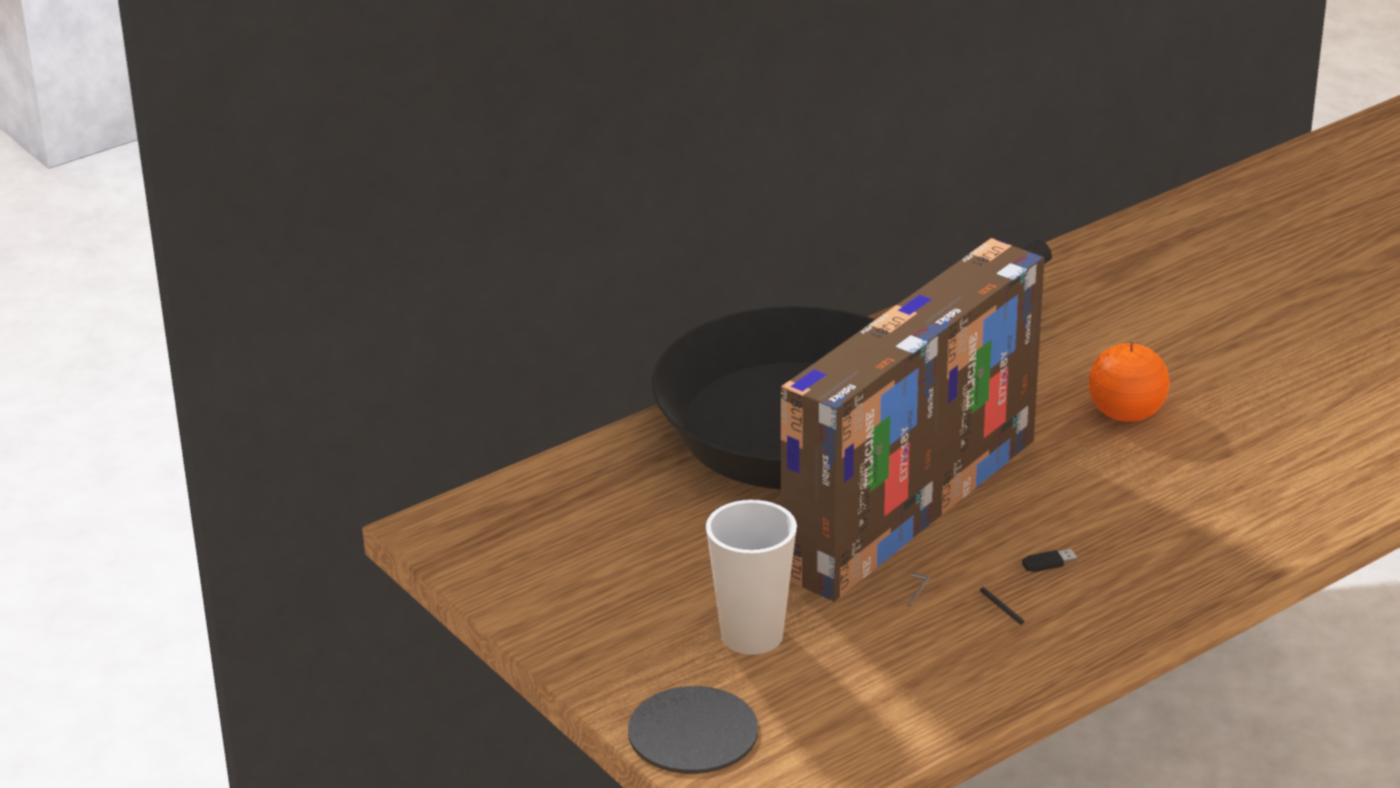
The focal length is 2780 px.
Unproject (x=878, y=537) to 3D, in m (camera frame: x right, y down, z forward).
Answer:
(0.139, 0.111, 2.158)

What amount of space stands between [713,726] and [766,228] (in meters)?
0.88

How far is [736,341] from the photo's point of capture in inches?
94.87

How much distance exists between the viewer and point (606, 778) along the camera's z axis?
3.01 meters

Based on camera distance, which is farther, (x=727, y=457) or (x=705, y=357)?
(x=705, y=357)

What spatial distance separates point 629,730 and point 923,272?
1.07 m

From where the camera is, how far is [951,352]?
2.15m

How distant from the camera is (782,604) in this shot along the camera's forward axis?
6.789 feet

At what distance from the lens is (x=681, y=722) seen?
6.604ft

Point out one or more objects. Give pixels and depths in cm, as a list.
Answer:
- box (910,415): 213.3 cm

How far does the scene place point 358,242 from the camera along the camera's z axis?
8.136ft

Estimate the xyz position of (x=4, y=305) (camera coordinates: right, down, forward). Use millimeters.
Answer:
(-1087, -138, 4346)

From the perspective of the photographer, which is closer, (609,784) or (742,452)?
(742,452)

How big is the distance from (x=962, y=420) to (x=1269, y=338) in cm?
38.8

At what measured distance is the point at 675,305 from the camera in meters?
2.76

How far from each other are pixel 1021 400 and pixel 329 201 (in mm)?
636

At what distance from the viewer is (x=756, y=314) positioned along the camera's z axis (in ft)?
7.92
